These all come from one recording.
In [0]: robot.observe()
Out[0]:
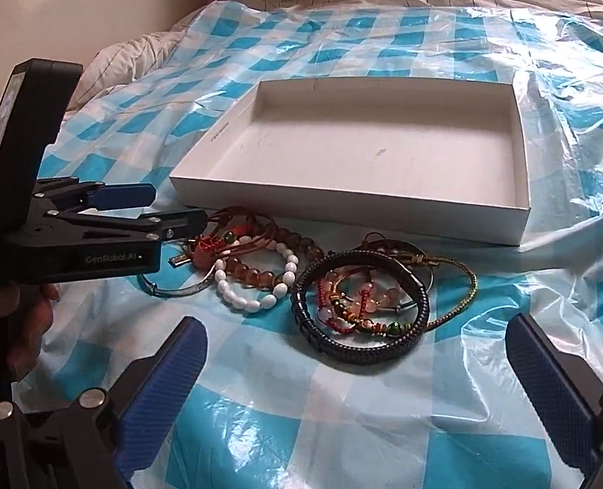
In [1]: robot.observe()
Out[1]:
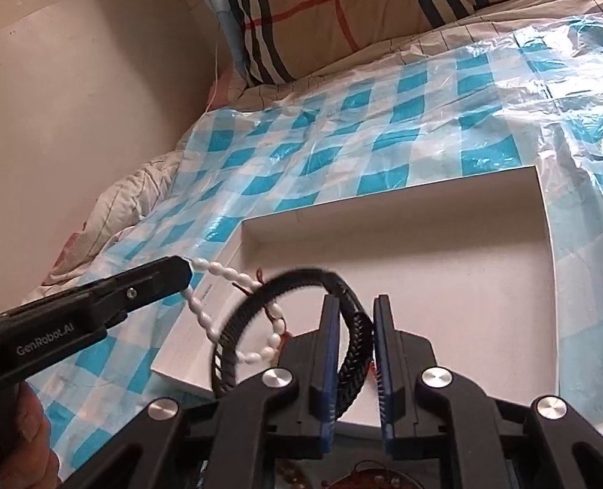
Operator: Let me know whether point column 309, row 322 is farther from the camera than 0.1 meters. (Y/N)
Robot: Y
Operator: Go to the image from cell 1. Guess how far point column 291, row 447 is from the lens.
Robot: 0.072 meters
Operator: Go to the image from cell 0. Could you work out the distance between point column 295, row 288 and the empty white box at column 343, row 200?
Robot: 0.077 meters
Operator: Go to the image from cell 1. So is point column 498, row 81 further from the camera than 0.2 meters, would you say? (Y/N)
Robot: Y
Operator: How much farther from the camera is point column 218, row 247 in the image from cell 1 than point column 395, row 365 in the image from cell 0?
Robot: 0.289 meters
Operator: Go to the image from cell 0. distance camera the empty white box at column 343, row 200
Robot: 0.258 meters
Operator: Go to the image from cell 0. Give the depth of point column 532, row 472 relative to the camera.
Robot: 0.112 meters
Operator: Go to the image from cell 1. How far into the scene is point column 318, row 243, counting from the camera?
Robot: 0.340 meters
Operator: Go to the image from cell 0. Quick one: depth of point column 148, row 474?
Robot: 0.144 meters
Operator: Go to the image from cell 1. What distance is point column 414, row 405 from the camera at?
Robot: 0.076 meters
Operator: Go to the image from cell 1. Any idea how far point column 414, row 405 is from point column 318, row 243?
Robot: 0.267 meters
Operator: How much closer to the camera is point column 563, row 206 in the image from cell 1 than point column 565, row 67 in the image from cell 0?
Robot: 0.144 meters
